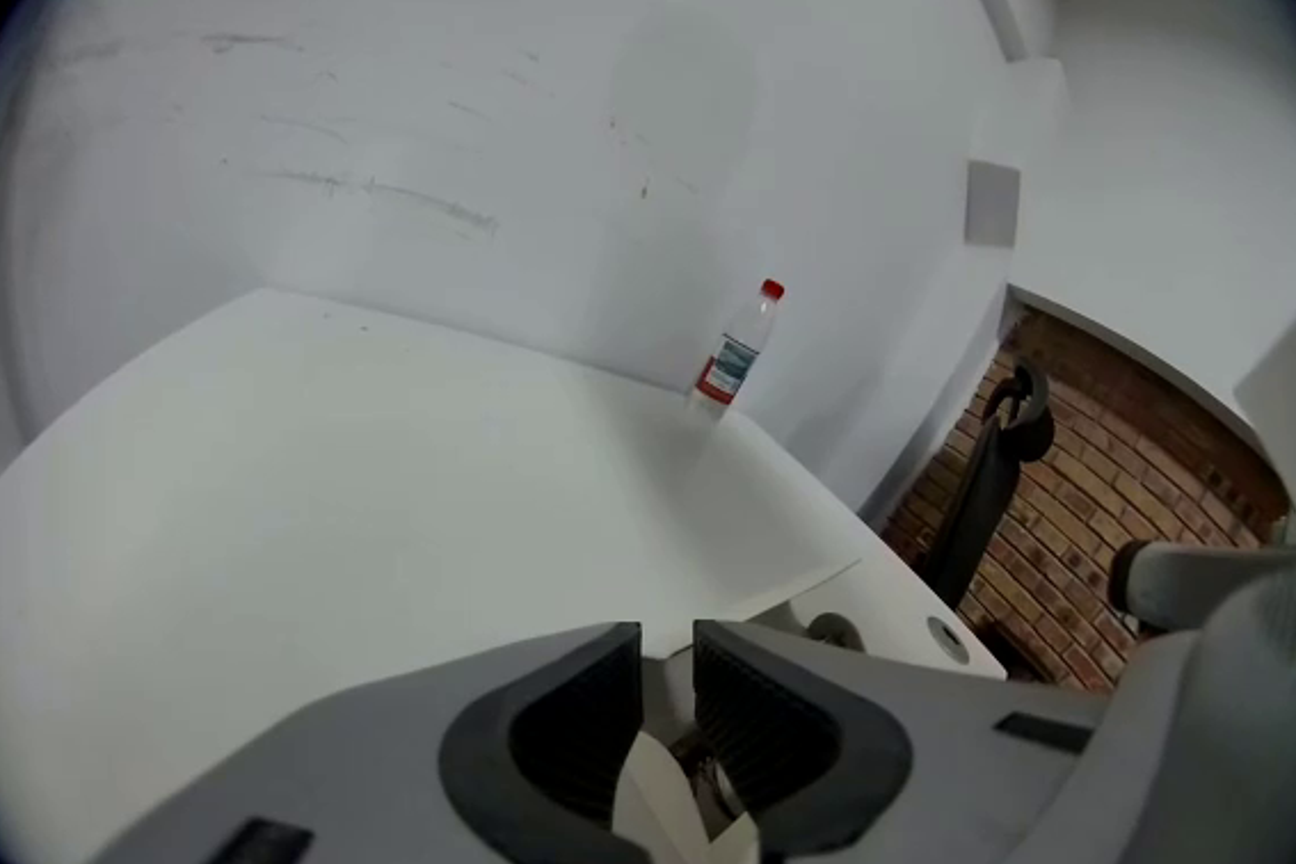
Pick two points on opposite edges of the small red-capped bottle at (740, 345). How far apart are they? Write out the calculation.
True size ≈ 19.8 cm
Endpoints: (711, 398), (776, 282)
Apparent size = √((776 − 711)² + (398 − 282)²) = 133 px
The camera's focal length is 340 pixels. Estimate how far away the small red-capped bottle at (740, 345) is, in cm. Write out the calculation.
Depth = focal length × true size ÷ apparent size = 340 × 19.8 ÷ 133 = 50.6 cm
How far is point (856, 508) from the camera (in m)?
0.93
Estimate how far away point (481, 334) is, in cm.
41.9
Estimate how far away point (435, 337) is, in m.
0.35
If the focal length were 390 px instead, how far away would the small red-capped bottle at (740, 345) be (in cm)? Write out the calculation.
Depth = focal length × true size ÷ apparent size = 390 × 19.8 ÷ 133 = 58.1 cm
